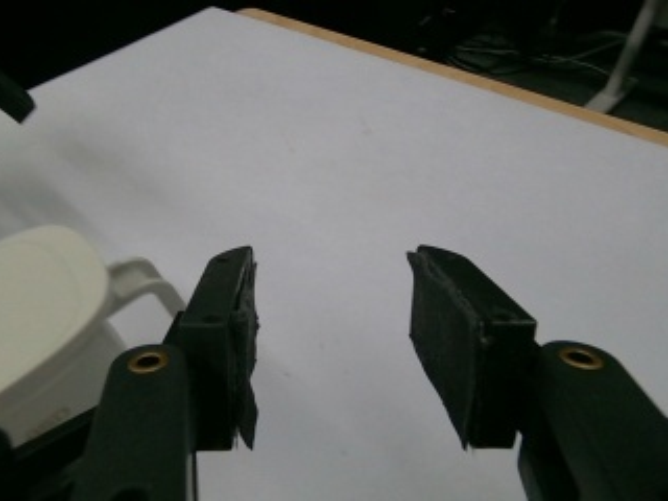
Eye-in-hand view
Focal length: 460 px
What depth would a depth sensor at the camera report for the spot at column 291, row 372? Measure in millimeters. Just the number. 266
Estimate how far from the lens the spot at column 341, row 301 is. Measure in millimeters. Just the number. 300
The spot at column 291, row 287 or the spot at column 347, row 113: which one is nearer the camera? spot at column 291, row 287
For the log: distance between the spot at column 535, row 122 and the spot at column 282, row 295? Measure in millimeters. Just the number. 295
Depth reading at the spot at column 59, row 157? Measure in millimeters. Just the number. 412
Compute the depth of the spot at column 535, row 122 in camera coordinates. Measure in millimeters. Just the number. 434
